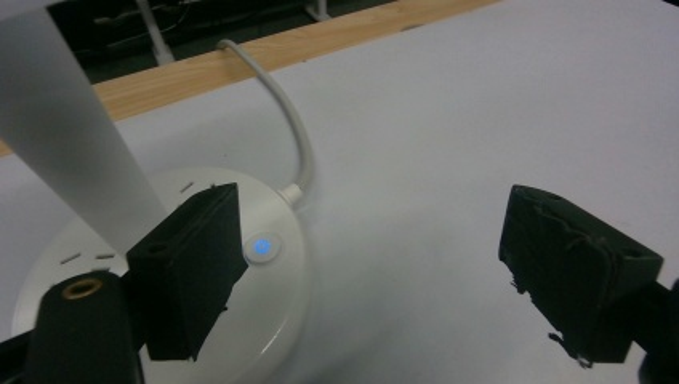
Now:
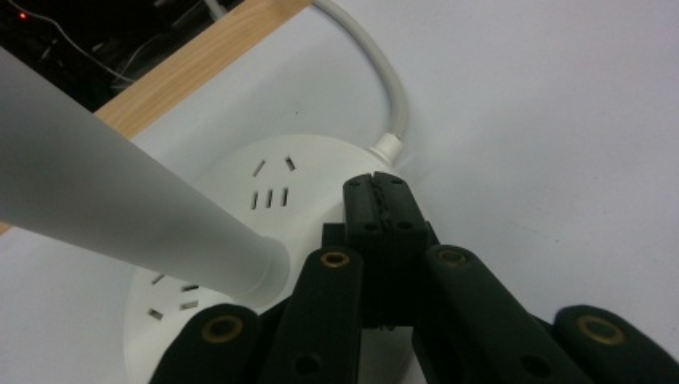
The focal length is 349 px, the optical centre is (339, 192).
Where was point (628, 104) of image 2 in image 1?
[452, 200]
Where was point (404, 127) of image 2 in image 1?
[306, 182]
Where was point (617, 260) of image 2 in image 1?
[428, 297]
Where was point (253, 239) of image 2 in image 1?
hidden
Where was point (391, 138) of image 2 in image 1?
[295, 187]
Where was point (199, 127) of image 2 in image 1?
[132, 146]
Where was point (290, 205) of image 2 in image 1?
hidden
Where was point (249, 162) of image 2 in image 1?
[178, 181]
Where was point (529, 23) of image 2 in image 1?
[406, 134]
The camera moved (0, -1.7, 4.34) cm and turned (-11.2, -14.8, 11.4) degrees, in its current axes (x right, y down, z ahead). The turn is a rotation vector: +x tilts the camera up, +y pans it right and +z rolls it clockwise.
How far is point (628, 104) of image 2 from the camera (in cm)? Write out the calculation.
Same point in image 1: (452, 200)
Lens distortion: small
Without the rotation = (452, 200) rotated by (11.2, 14.8, -11.4) degrees = (559, 91)
Shift in x = 559 - 628 = -69 px
Pixels from centre = 559 - 339 = 220 px
Depth = (focal length · move right - pixels from centre · move ahead) / shift = (349 · 0 - 220 · 4.34) / (-69) = (0 - 954.8) / (-69) = -954.8 / (-69) = 13.8 cm
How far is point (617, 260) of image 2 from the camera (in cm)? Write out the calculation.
Same point in image 1: (428, 297)
Lens distortion: small
Without the rotation = (428, 297) rotated by (11.2, 14.8, -11.4) degrees = (542, 203)
Shift in x = 542 - 617 = -75 px
Pixels from centre = 542 - 339 = 203 px
Depth = (focal length · move right - pixels from centre · move ahead) / shift = (349 · 0 - 203 · 4.34) / (-75) = (0 - 881.02) / (-75) = -881.02 / (-75) = 11.7 cm
